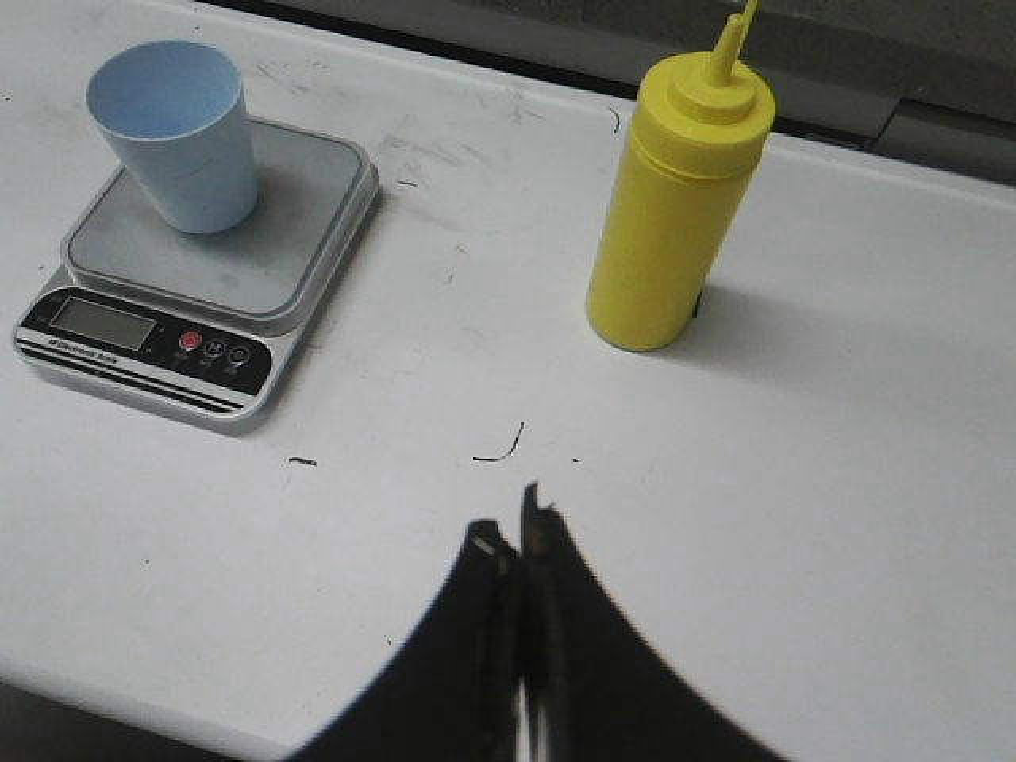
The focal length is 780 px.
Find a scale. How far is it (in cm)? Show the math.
Pixel: (167, 321)
Endpoints: (91, 203), (311, 320)
Span in pixels = √((311 - 91)² + (320 - 203)²) = 249 px
Actual span ≈ 14.8 cm
Depth = focal length × actual span / span in pixels = 780 × 14.8 / 249 = 46.4 cm
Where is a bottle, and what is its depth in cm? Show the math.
Pixel: (704, 115)
Endpoints: (623, 152), (744, 192)
Span in pixels = √((744 - 623)² + (192 - 152)²) = 127 px
Actual span ≈ 5.8 cm
Depth = focal length × actual span / span in pixels = 780 × 5.8 / 127 = 35.6 cm
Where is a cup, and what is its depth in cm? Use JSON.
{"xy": [164, 99], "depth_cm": 42.3}
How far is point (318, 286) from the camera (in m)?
0.45
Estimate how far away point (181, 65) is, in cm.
41.7
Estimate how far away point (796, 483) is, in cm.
43.3
